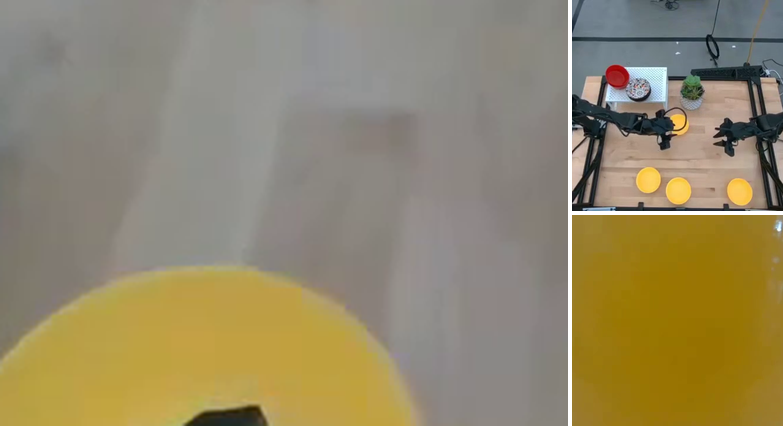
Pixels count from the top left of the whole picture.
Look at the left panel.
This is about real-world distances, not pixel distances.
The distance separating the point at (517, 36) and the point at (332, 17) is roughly 7.0cm.
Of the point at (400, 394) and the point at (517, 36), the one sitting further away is the point at (517, 36).
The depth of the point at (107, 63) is 34.4cm.
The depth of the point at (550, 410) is 24.2cm.
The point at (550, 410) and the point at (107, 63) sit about 20.8cm from each other.
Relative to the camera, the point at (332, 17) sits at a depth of 33.9cm.
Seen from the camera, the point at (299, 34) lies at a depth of 33.7cm.
